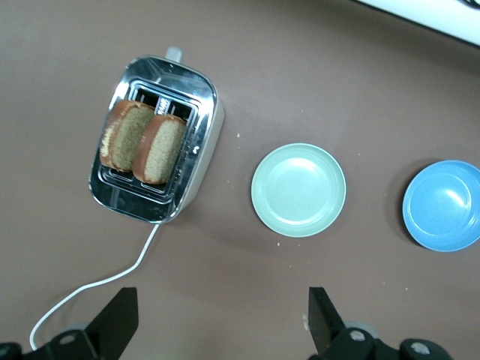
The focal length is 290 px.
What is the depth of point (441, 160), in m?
0.626
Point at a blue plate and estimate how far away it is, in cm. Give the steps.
Position in the image: (442, 196)
Edges: (441, 161), (441, 250)
Size in pixels = 250 - 161 = 89 px
Real size ≈ 19.5 cm
Depth = focal length · real size / size in pixels = 290 · 19.5 / 89 = 63.5 cm
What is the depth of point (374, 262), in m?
0.650
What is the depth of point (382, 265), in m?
0.651
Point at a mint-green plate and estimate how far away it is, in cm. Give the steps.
Position in the image: (298, 187)
Edges: (251, 190), (346, 190)
Size in pixels = 346 - 251 = 95 px
Real size ≈ 19.9 cm
Depth = focal length · real size / size in pixels = 290 · 19.9 / 95 = 60.7 cm
